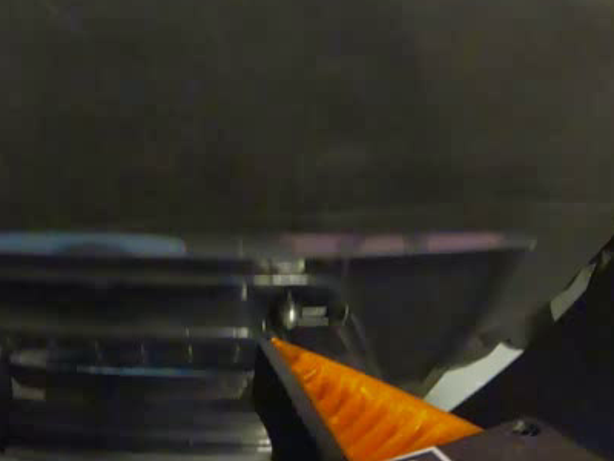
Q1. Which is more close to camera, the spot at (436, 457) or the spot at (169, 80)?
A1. the spot at (436, 457)

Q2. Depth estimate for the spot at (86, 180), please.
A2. roughly 0.509 m

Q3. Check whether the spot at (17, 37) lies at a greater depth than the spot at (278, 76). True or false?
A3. false

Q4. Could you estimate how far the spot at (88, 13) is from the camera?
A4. roughly 0.383 m

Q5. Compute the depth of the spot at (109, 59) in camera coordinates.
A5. roughly 0.421 m

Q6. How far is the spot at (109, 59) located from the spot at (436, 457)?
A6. roughly 0.459 m

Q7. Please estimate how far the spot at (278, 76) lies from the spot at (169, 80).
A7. roughly 0.112 m

